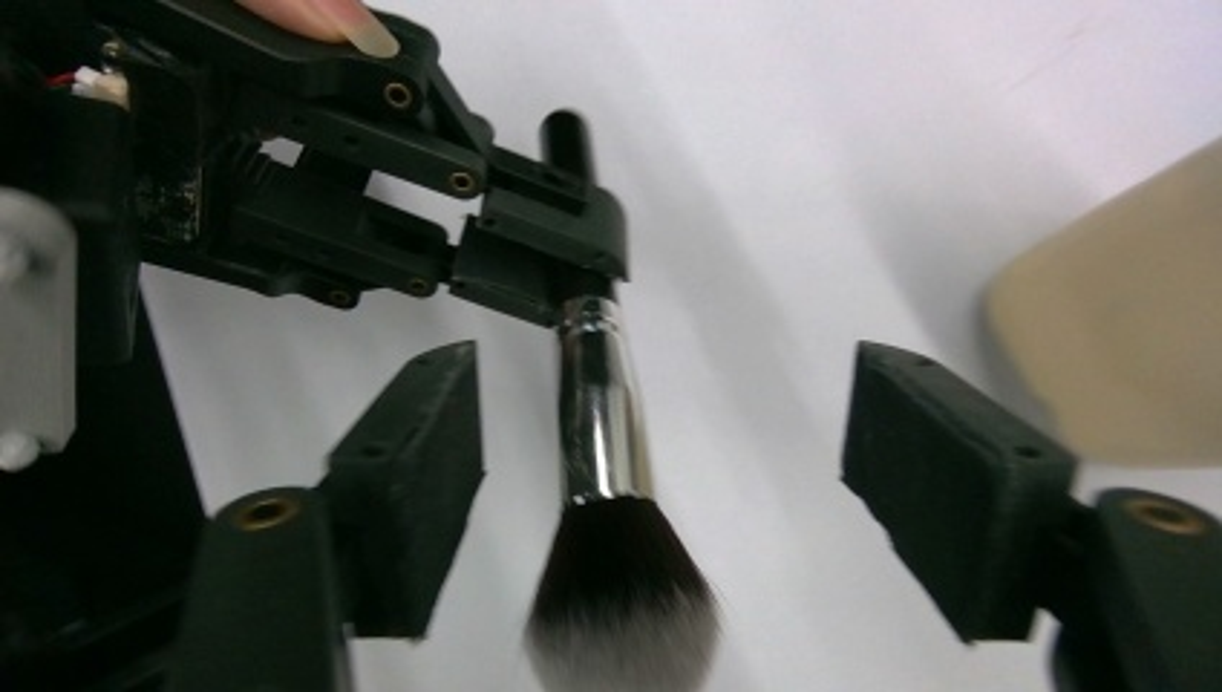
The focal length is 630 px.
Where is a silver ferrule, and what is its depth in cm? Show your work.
Pixel: (603, 451)
Opposite edges: (561, 401), (636, 398)
Apparent span = √((636 − 561)² + (401 − 398)²) = 75 px
Actual span ≈ 1.6 cm
Distance = focal length × actual span / apparent span = 630 × 1.6 / 75 = 13.4 cm
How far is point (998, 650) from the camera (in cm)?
21.1
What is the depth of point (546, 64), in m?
0.268
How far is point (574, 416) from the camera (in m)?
0.134
